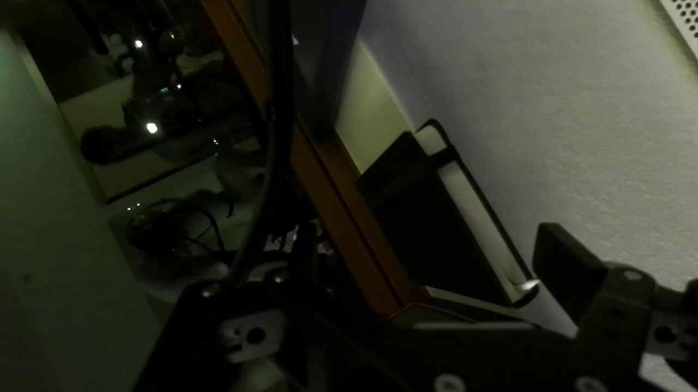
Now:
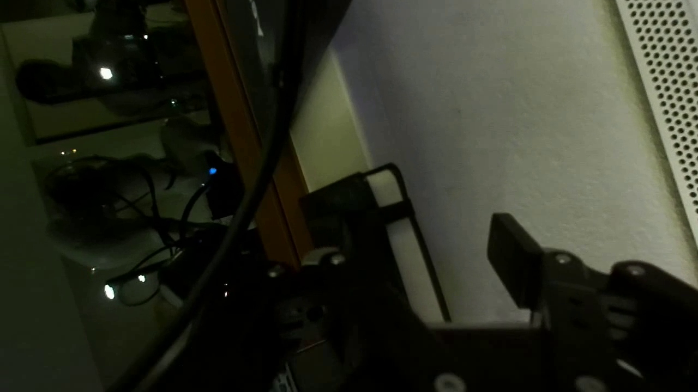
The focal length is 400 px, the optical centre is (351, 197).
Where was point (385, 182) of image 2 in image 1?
[429, 135]
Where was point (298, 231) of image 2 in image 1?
[360, 213]
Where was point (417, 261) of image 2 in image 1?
[471, 195]
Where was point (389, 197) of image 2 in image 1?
[434, 147]
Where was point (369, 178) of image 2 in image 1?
[415, 135]
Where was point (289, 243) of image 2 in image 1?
[354, 226]
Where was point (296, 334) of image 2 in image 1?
on the gripper
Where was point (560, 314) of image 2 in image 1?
on the gripper
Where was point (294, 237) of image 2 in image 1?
[357, 219]
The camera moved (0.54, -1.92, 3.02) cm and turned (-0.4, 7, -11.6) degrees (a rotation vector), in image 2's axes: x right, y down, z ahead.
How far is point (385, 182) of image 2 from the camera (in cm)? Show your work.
In image 1: (429, 135)
Lens distortion: small
With the camera's turn undone = (429, 135) rotated by (0.4, -7, 11.6) degrees = (390, 145)
Disparity in y = 145 − 182 = -37 px
Pixels from centre = 145 − 197 = -52 px
Depth = (focal length × move down − pixels from centre × move ahead) ÷ disparity = (400 × (-1.92) − (-52) × 3.02) ÷ (-37) = (-768 − (-157.04)) ÷ (-37) = -610.96 ÷ (-37) = 16.5 cm
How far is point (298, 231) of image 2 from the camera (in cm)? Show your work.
In image 1: (360, 213)
Lens distortion: small
With the camera's turn undone = (360, 213) rotated by (0.4, -7, 11.6) degrees = (308, 207)
Disparity in y = 207 − 231 = -24 px
Pixels from centre = 207 − 197 = 10 px
Depth = (focal length × move down − pixels from centre × move ahead) ÷ disparity = (400 × (-1.92) − 10 × 3.02) ÷ (-24) = (-768 − 30.2) ÷ (-24) = -798.2 ÷ (-24) = 33.3 cm
